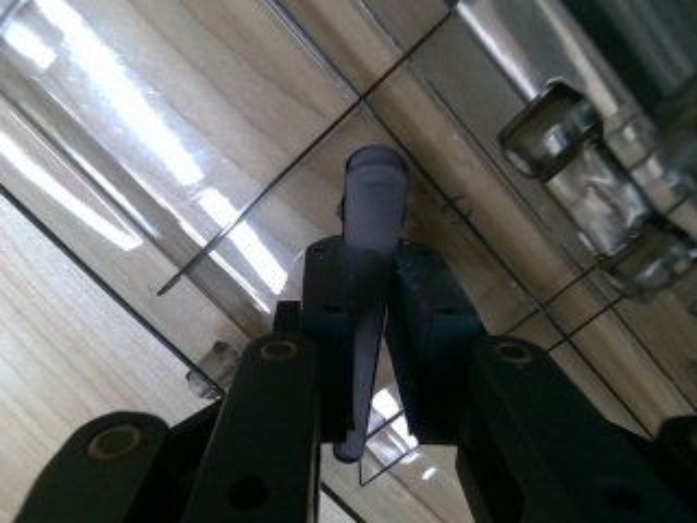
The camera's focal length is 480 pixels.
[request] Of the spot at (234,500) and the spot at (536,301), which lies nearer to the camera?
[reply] The spot at (234,500)
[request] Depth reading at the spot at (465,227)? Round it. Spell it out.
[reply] Five inches
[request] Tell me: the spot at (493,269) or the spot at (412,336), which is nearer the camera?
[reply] The spot at (412,336)
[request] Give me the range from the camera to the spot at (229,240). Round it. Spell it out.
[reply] Five inches
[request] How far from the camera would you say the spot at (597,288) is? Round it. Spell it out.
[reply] Five inches
